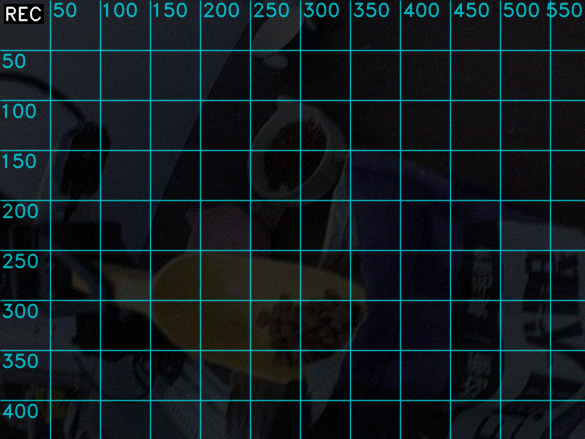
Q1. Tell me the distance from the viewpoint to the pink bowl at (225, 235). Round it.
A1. 47 centimetres

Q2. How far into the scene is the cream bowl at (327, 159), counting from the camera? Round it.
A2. 37 centimetres

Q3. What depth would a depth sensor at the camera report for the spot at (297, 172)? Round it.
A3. 41 centimetres

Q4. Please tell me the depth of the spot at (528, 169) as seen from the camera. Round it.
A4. 27 centimetres

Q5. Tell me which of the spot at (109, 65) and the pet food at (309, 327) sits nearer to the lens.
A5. The pet food at (309, 327)

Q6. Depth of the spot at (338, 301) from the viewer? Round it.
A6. 15 centimetres

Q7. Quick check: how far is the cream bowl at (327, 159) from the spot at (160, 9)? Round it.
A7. 55 centimetres

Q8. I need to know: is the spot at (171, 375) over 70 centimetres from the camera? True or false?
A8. False

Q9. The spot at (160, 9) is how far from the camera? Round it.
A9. 59 centimetres

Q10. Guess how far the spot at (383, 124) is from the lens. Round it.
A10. 39 centimetres

